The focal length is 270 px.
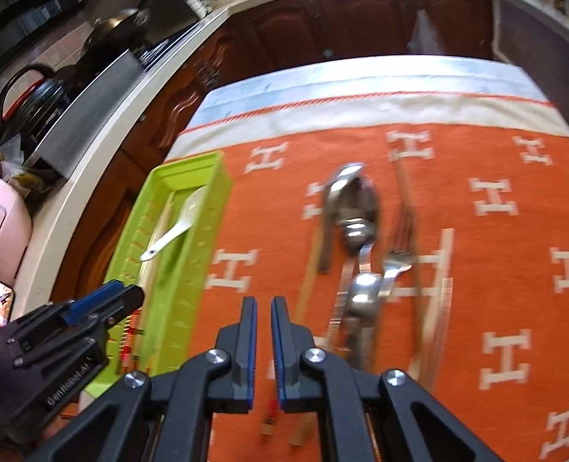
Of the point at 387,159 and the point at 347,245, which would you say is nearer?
the point at 347,245

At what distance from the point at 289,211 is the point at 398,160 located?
0.131 metres

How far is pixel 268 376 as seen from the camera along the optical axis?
7.61 inches

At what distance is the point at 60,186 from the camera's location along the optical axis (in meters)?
0.356

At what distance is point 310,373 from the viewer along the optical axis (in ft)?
0.244

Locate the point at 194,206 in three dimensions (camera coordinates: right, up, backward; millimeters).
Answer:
(-106, 29, -300)

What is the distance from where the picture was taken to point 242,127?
1.234 feet

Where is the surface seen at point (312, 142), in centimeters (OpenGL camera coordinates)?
(3.6, 10.9, -31.1)

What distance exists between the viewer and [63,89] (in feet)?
1.260

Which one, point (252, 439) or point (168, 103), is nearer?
point (252, 439)

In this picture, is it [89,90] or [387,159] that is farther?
[89,90]

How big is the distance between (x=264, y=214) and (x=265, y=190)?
33 mm

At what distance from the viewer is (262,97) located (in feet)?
1.362

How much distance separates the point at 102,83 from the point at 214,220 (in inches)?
17.27

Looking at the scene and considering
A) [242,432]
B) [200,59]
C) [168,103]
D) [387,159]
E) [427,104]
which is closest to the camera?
[242,432]

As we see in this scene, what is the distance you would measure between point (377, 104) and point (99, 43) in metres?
0.792

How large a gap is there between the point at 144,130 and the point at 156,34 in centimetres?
70.5

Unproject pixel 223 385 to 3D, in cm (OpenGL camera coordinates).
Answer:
(-1.8, -4.7, -6.9)

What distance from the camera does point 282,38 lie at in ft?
2.878

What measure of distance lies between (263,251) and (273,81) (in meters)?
0.353

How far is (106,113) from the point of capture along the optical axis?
1.359 ft

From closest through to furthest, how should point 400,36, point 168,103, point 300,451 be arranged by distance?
point 300,451 → point 168,103 → point 400,36

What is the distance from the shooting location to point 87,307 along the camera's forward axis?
0.490 ft
